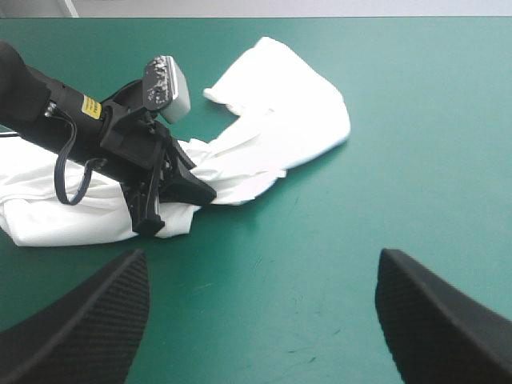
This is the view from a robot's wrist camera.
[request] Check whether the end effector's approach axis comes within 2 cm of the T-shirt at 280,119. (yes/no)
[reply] no
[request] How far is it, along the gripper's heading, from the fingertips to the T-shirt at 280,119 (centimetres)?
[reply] Approximately 40.6 cm.
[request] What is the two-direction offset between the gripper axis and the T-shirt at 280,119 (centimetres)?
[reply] Right 3.0 cm; down 4.4 cm.
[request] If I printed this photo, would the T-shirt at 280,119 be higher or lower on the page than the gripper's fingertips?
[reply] Higher.
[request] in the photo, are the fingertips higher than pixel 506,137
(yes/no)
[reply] No.
